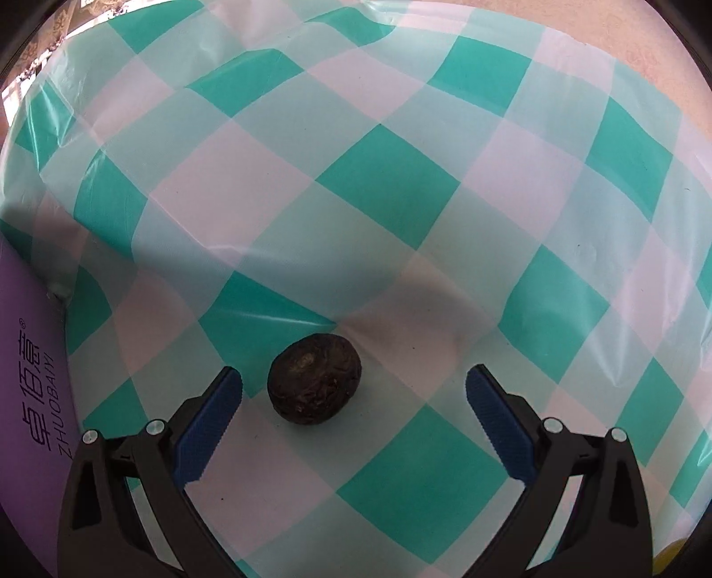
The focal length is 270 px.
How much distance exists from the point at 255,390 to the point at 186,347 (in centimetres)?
4.9

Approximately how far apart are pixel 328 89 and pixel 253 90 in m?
0.043

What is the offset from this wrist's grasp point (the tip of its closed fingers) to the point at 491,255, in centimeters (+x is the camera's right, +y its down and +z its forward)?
(7.1, -5.4, 0.0)

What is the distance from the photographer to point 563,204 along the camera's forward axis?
0.375 ft

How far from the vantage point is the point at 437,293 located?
0.404 feet

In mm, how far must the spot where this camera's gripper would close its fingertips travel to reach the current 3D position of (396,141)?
120

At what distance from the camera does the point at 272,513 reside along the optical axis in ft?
0.279

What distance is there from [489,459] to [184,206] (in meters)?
0.179

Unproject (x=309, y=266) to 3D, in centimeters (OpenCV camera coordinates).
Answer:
(-2.0, -1.1, 11.6)

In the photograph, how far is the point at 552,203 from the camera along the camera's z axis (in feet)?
0.386

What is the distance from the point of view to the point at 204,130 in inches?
4.03

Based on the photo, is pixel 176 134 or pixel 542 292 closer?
pixel 176 134

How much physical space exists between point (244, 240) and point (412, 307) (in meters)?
0.081

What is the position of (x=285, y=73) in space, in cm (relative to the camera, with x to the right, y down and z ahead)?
(-4.0, -12.6, 11.6)

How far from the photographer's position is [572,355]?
0.116 m

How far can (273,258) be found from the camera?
0.113 m

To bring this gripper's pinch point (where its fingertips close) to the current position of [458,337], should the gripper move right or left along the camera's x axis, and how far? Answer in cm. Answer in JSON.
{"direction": "right", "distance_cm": 5.1}

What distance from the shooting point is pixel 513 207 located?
0.129 m

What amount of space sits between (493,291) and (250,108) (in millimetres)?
157

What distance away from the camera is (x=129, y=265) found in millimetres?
126

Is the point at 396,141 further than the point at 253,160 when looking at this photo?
Yes

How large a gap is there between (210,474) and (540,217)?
0.696 feet

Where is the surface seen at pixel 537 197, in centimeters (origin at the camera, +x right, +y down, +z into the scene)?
(10.2, -5.3, 12.2)

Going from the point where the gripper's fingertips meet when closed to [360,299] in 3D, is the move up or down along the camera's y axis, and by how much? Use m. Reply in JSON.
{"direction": "up", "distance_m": 0.032}
